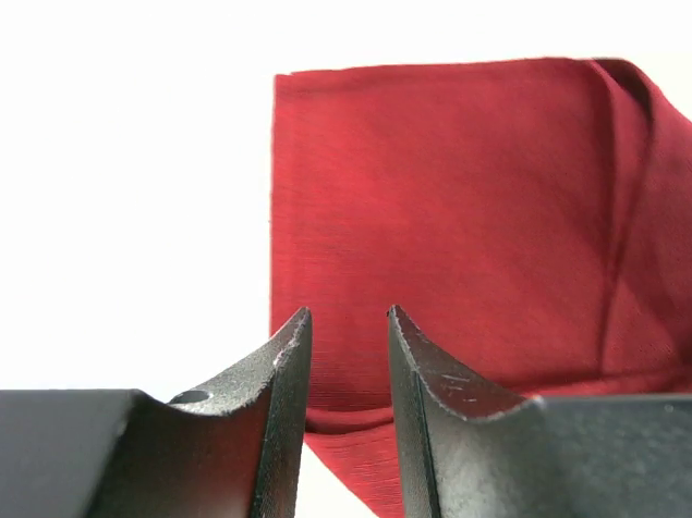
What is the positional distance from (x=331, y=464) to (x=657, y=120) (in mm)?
239

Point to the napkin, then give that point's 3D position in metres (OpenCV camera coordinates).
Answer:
[433, 194], at (0.046, -0.035, 0.227)

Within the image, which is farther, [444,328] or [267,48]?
[267,48]

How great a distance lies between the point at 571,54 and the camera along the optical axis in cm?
23.0

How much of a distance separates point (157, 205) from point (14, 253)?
8.6 cm

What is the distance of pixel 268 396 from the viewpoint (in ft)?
0.25

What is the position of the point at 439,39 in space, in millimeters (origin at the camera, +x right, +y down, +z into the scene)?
(52, -123, 237)

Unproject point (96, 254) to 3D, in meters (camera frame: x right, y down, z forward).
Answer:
(-0.137, -0.003, 0.234)

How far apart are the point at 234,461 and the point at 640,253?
8.91 inches

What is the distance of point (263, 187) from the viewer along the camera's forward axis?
232 millimetres

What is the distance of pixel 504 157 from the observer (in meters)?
0.23

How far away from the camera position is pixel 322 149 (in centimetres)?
23.6

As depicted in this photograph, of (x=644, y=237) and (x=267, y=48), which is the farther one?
(x=267, y=48)

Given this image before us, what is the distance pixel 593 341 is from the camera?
20.9cm

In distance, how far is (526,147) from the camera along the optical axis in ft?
0.75

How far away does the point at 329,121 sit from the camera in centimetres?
23.8

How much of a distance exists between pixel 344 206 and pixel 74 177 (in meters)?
0.15
